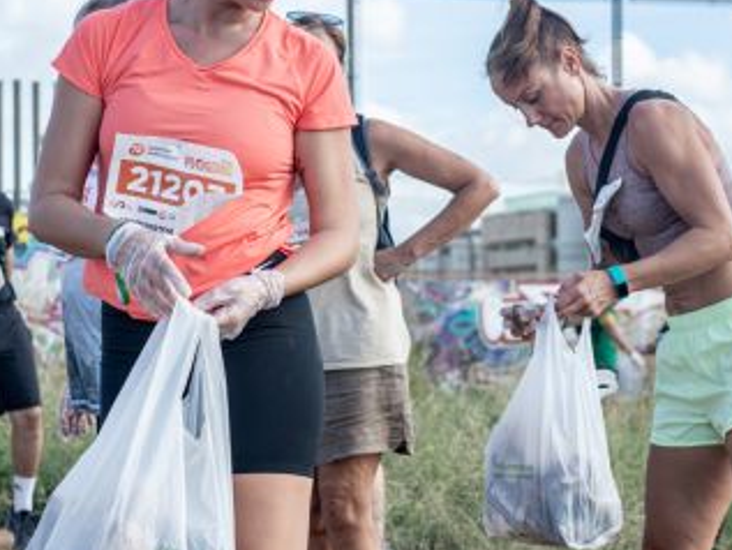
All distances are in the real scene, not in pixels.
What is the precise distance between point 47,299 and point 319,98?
15234mm

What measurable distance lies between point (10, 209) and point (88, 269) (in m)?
5.46

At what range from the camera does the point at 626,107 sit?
448cm

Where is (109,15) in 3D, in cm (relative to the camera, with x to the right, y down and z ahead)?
(-51, -52, 358)

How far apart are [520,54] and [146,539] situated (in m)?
1.79

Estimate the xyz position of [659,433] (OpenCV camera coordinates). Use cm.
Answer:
(73, 39, 454)

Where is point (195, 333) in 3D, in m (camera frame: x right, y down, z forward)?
(-0.31, 0.11, 3.26)

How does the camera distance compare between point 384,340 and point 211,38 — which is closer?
point 211,38

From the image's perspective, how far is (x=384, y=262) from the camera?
5412 millimetres

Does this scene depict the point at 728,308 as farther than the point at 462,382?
No

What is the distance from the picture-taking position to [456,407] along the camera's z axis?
11853 mm

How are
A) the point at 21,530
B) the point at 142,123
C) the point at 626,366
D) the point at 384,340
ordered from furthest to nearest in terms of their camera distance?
the point at 626,366 > the point at 21,530 > the point at 384,340 > the point at 142,123

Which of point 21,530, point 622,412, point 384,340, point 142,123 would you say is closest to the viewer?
point 142,123

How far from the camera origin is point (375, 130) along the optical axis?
215 inches

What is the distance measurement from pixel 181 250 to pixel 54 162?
1.28 ft

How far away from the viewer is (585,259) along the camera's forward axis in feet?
63.3

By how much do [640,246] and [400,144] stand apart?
115cm

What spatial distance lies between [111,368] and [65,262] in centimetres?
342

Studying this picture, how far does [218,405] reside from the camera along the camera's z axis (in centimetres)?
332

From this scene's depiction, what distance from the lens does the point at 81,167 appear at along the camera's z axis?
355cm

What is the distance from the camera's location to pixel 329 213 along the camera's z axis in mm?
3589

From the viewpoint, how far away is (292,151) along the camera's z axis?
11.6ft

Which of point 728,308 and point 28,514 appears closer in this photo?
point 728,308
